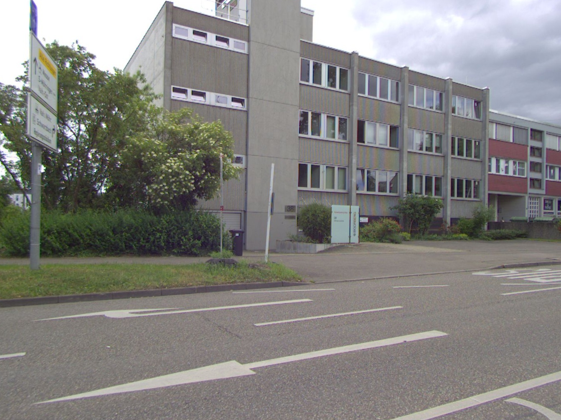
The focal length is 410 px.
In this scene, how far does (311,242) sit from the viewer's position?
19.5 m

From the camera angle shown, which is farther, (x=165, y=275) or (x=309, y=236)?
(x=309, y=236)

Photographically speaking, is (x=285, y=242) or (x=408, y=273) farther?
(x=285, y=242)

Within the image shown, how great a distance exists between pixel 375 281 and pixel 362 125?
20.9 m

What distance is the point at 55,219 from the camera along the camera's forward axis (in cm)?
1265

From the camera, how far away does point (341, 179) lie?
1120 inches

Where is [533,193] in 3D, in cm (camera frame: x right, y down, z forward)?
(2482, -160, 4285)

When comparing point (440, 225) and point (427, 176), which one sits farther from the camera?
point (427, 176)

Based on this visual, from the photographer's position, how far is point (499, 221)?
1389 inches

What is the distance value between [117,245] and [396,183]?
895 inches

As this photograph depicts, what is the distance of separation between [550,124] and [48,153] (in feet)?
152

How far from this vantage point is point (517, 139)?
41.3 meters

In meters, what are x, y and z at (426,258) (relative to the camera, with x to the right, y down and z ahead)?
(5.02, 1.62, 14.69)

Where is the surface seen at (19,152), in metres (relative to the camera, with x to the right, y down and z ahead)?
(-11.25, -2.40, 16.83)

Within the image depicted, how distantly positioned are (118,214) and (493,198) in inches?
1503

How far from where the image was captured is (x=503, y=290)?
9.04m

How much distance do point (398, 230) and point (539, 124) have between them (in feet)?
85.6

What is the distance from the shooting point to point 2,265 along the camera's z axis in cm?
810

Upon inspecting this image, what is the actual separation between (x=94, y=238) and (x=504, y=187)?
37945 millimetres

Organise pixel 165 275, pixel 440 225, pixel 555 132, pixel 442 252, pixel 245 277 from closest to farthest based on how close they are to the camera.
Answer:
pixel 165 275 < pixel 245 277 < pixel 442 252 < pixel 440 225 < pixel 555 132

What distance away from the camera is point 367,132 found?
29955 millimetres

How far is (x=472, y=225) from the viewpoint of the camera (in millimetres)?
32489

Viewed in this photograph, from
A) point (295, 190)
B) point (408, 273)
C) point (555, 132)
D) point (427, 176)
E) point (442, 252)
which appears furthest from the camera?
point (555, 132)
